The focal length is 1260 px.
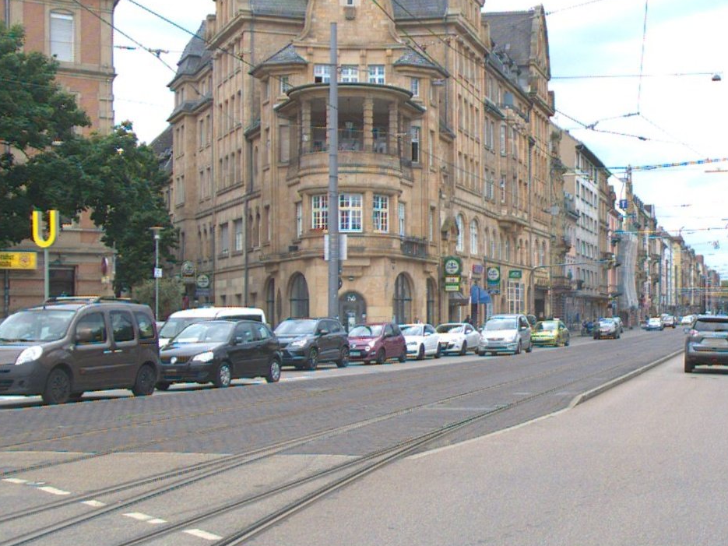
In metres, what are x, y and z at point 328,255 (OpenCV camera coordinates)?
(-1.46, -0.70, 52.63)

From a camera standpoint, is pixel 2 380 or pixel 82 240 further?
pixel 82 240

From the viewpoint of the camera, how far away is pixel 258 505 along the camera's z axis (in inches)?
397

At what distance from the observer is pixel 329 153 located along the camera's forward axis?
204 ft

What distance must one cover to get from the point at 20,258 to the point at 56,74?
10631mm

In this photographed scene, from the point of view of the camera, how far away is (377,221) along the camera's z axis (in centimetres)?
6274

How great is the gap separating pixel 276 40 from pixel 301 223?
15.6 metres

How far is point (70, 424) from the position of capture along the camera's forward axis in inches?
720

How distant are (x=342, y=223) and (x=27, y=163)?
1826cm

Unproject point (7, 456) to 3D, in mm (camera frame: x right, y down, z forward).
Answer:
(-3912, 1933, 14425)

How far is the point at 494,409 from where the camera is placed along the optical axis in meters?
20.3

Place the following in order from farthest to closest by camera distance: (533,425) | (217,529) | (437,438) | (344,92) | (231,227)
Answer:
1. (231,227)
2. (344,92)
3. (533,425)
4. (437,438)
5. (217,529)

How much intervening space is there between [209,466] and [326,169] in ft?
162

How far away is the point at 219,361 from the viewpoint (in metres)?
27.3

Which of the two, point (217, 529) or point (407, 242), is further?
point (407, 242)

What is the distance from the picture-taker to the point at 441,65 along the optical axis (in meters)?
78.0

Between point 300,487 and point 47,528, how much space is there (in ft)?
8.50

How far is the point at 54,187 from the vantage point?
47940 millimetres

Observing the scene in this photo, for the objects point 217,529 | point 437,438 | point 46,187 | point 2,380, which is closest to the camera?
point 217,529

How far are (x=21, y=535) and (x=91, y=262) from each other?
49.9 meters

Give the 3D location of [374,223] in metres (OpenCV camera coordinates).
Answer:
(0.56, -2.33, 62.47)

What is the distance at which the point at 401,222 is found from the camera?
222ft

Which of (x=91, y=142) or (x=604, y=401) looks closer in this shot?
(x=604, y=401)
